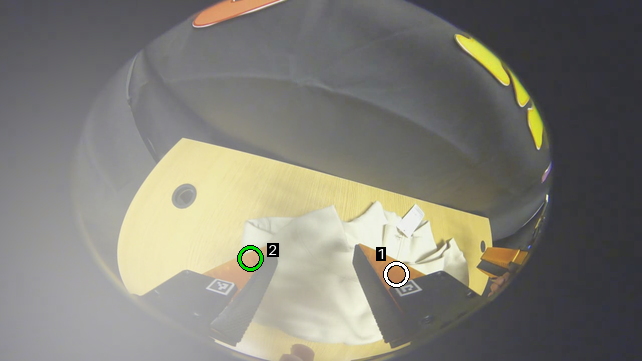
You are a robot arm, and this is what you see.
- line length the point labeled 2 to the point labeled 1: 11.7 cm.
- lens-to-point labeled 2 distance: 11.4 cm.
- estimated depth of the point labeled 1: 8.8 cm.
